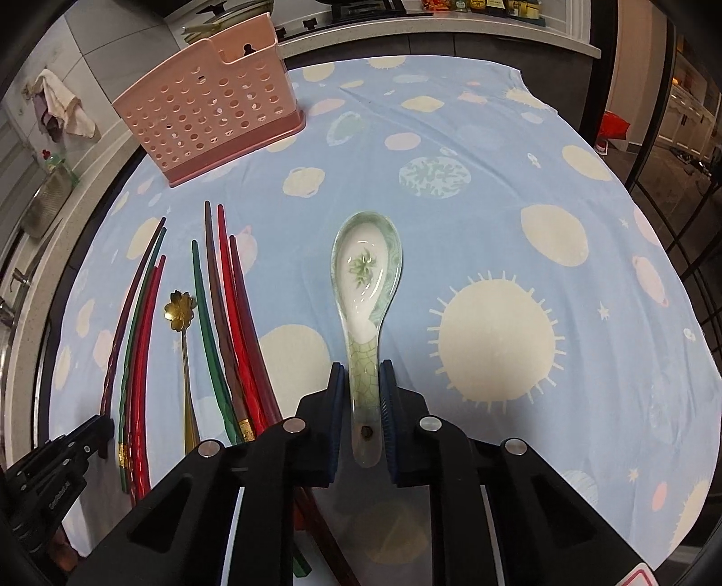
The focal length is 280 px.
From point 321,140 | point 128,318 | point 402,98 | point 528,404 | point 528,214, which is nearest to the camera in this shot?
point 528,404

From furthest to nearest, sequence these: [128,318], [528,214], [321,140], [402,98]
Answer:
1. [402,98]
2. [321,140]
3. [128,318]
4. [528,214]

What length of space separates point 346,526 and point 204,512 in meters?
0.08

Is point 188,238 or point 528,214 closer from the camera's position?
point 528,214

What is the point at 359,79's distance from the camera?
0.30 m

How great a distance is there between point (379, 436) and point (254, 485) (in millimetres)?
71

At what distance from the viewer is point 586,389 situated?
0.10 metres

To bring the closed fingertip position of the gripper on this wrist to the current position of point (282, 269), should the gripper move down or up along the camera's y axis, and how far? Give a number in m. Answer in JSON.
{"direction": "up", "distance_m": 0.056}

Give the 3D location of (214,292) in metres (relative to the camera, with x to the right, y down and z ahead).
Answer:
(-0.097, -0.007, 0.166)

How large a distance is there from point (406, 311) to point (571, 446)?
0.356 ft

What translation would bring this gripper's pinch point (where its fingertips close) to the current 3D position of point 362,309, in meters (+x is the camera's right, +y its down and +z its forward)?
(-0.001, -0.033, 0.010)

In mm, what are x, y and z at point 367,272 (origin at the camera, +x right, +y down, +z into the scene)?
(2, -16, 148)

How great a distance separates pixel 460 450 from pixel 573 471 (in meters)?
0.09

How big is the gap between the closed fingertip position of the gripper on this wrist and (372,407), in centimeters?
1.6

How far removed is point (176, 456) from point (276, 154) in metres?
0.26

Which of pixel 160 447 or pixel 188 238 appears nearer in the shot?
pixel 160 447

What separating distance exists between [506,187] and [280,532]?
0.21 metres

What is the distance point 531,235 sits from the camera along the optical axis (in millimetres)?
143

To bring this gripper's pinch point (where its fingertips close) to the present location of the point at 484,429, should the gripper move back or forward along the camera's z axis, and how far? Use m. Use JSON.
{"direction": "back", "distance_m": 0.025}

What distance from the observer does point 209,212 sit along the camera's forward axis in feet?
0.69

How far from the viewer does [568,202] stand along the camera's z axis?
15.1 cm

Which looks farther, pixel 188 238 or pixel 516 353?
pixel 188 238

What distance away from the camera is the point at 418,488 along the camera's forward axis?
98mm

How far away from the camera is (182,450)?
121mm

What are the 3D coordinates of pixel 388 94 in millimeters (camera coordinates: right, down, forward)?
(30, -244, 261)

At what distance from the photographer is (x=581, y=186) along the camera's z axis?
0.511 feet

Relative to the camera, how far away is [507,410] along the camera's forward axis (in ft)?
0.35
